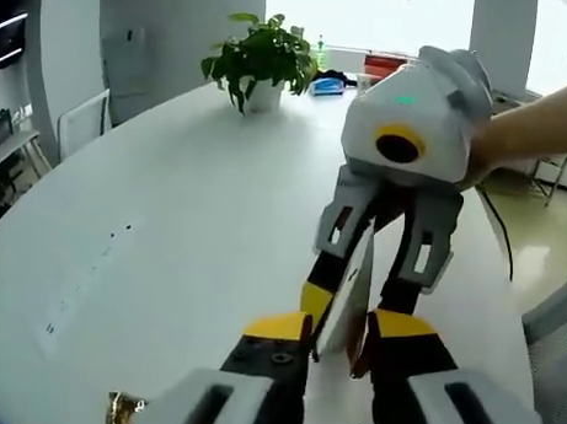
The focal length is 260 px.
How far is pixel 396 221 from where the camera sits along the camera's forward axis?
37.4 cm

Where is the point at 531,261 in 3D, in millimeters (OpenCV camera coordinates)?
(1537, 360, 1057)

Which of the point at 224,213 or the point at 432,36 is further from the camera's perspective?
the point at 432,36

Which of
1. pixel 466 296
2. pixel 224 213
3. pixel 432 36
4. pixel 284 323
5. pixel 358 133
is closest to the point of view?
pixel 284 323

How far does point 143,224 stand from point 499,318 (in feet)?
1.777

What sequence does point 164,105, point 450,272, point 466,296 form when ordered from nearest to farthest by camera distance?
point 466,296 < point 450,272 < point 164,105

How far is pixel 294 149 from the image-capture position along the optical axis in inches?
23.00

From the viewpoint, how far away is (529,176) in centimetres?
172.1

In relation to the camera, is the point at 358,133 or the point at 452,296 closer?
the point at 358,133

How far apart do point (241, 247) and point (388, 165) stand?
0.833 ft

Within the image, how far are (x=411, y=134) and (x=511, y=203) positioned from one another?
225.9cm

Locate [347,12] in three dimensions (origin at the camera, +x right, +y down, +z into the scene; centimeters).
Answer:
(45.0, -163.8, 163.1)

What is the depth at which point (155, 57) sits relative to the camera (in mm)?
2268

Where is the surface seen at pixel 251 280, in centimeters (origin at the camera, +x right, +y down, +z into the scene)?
(-4.1, 8.4, 30.9)

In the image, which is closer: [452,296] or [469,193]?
[452,296]

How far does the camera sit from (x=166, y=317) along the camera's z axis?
0.878 feet

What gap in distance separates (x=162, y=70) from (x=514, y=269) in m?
3.569

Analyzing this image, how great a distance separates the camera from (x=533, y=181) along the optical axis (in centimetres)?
168.9

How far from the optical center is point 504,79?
136.0 cm

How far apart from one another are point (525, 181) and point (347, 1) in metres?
2.442

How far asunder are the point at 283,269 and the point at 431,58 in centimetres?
27.5

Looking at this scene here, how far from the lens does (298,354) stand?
82 mm

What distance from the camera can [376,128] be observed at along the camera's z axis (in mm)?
122
